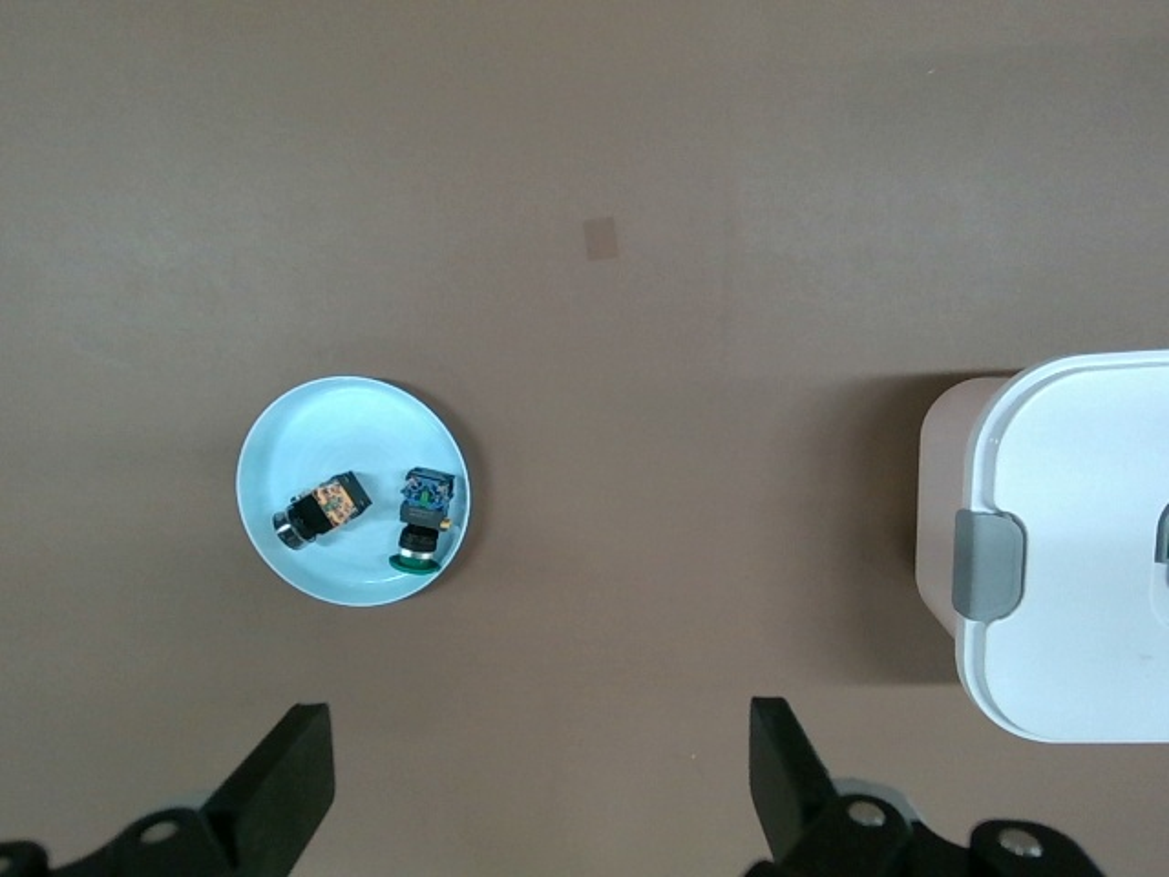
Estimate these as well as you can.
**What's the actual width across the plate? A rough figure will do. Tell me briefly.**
About 19 centimeters.

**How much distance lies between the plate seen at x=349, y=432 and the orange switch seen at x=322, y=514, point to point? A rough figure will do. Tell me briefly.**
Close to 7 centimeters.

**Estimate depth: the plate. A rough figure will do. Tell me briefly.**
The depth is 56 centimeters.

